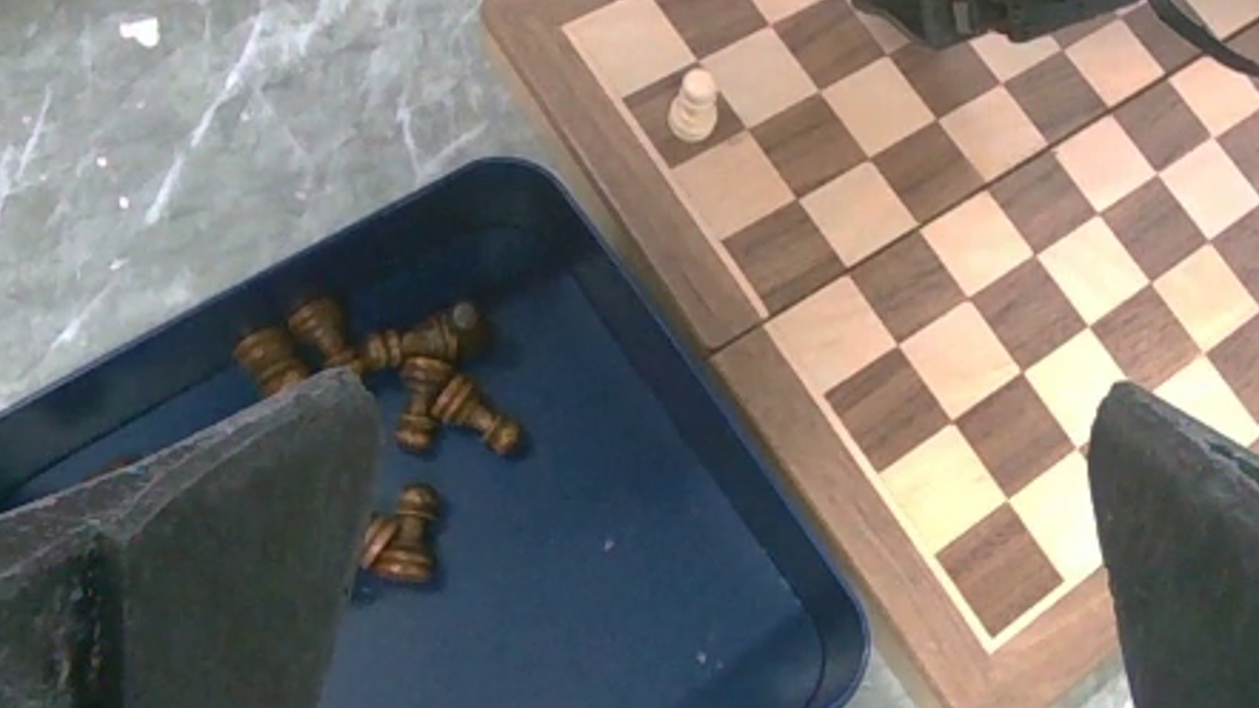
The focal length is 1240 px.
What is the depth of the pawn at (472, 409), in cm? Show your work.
Actual size ≈ 2.7 cm
Opposite edges: (441, 392), (520, 437)
Apparent size = √((520 − 441)² + (437 − 392)²) = 91 px
Distance from the camera = focal length × actual size / apparent size = 1240 × 2.7 / 91 = 36.8 cm
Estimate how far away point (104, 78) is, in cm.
40.0
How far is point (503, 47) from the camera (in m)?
0.409
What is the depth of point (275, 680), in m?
0.120
